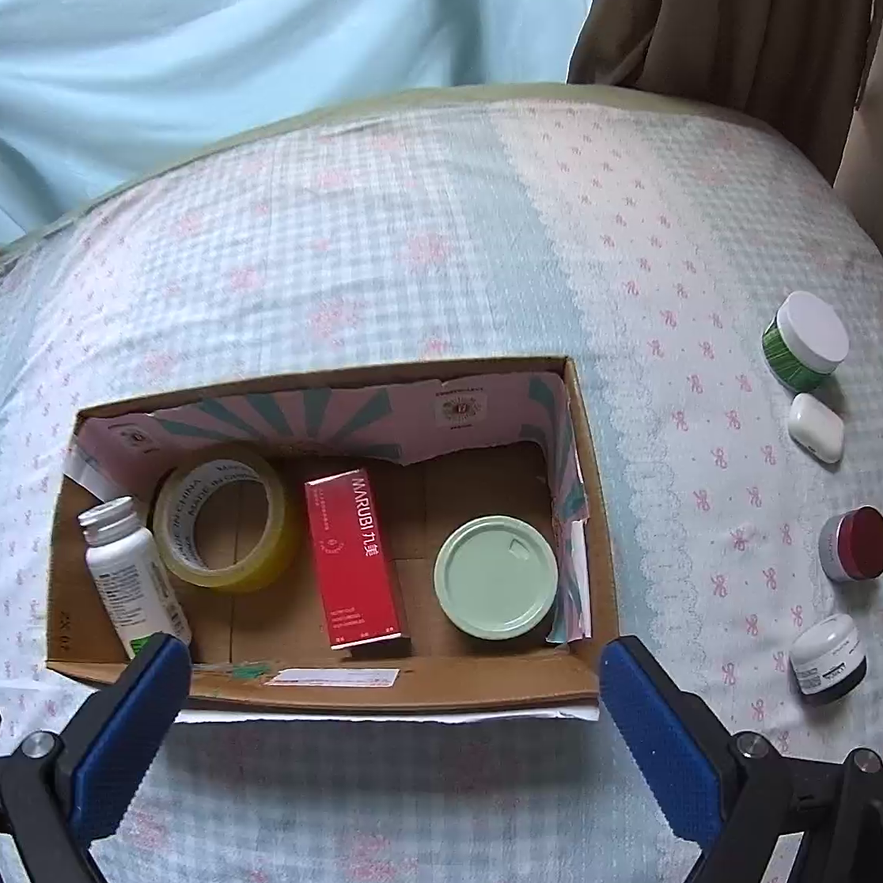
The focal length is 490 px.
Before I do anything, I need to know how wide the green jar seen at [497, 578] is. 6.6 cm wide.
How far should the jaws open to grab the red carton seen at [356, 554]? My estimate is 4.2 cm.
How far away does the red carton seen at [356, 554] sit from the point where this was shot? Around 26.6 cm.
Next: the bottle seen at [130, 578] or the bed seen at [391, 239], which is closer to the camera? The bottle, by the look of it.
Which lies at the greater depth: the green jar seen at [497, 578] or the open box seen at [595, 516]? I think the green jar.
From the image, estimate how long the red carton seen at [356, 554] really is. Best guess, 10.2 cm.
